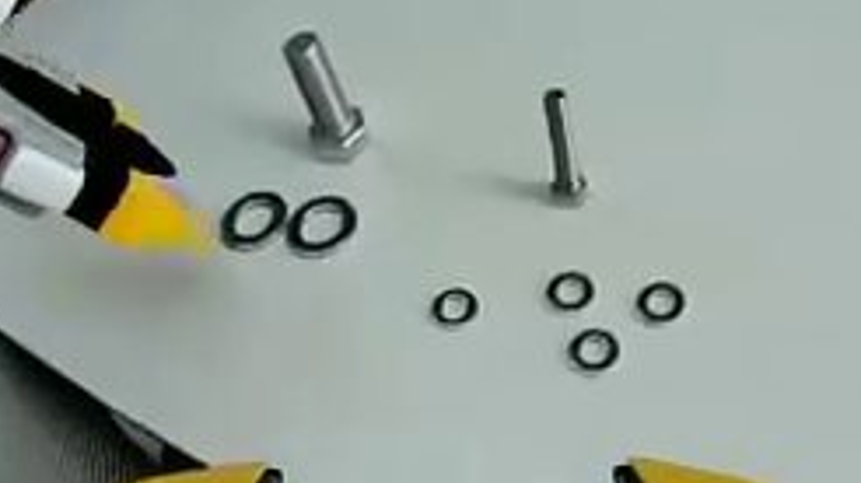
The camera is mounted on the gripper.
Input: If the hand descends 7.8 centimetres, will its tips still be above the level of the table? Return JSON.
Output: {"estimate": true}
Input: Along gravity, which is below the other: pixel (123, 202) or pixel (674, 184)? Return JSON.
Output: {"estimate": "pixel (674, 184)"}
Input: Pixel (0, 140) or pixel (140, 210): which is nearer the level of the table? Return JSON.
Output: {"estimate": "pixel (140, 210)"}
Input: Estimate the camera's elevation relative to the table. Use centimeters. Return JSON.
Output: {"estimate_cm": 26}
